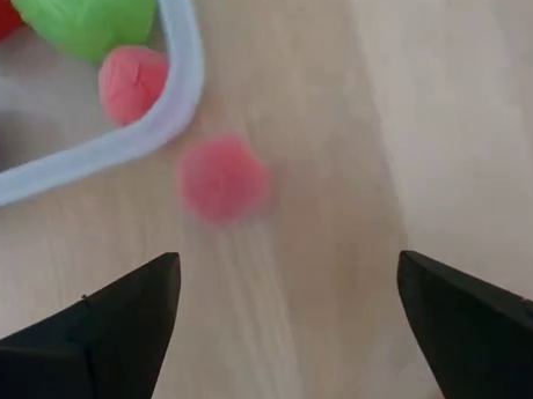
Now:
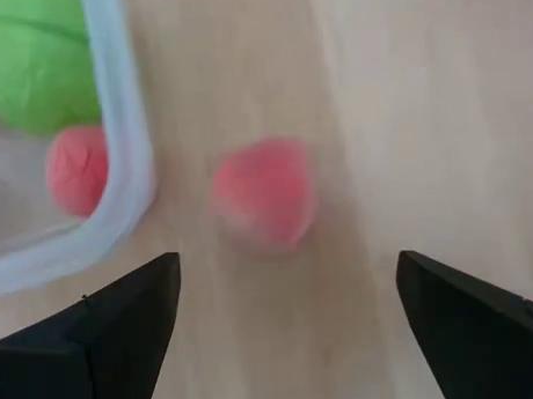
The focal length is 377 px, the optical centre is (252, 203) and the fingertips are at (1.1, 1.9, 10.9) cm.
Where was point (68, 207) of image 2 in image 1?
[122, 118]
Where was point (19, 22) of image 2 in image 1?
out of view
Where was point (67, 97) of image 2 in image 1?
[120, 17]
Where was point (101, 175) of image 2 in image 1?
[151, 86]
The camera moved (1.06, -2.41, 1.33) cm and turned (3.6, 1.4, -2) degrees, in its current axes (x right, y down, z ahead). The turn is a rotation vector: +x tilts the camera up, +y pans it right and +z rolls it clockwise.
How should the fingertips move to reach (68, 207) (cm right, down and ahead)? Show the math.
In image 1: (122, 118)
Lens distortion: small
With the camera's turn undone = (122, 118) rotated by (-3.6, -1.4, 2) degrees = (116, 137)
Shift in y = 137 - 207 = -70 px
Pixels from centre = 137 - 203 = -66 px
Depth = (focal length * move down - pixels from centre * move ahead) / shift = (377 * (-2.41) - (-66) * 1.33) / (-70) = (-908.57 - (-87.78)) / (-70) = -820.79 / (-70) = 11.7 cm
Right of the camera = (x - centre x) * depth / focal length = (68 - 252) * 11.7 / 377 = -5.7 cm
Down from the camera = (y - centre y) * depth / focal length = (207 - 203) * 11.7 / 377 = 0.1 cm
From the fingertips = (right, down, depth) - fingertips = (-5.7, 0.1, 11.7) - (1.1, 1.9, 10.9) = (-6.8, -1.8, 0.8) cm
Would closing now pinch that exact spot? no
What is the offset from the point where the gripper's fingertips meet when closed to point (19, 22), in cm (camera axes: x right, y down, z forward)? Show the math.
In image 1: out of view, so can't triangulate
Depth by eye ≈ 10.5 cm
Right of the camera = (x - centre x) * depth / focal length = (19 - 252) * 10.5 / 377 = -6.5 cm
Down from the camera = (y - centre y) * depth / focal length = (22 - 203) * 10.5 / 377 = -5.0 cm
From the fingertips = (right, down, depth) - fingertips = (-6.5, -5.0, 10.5) - (1.1, 1.9, 10.9) = (-7.6, -6.9, -0.4) cm
Would closing now pinch that exact spot? no
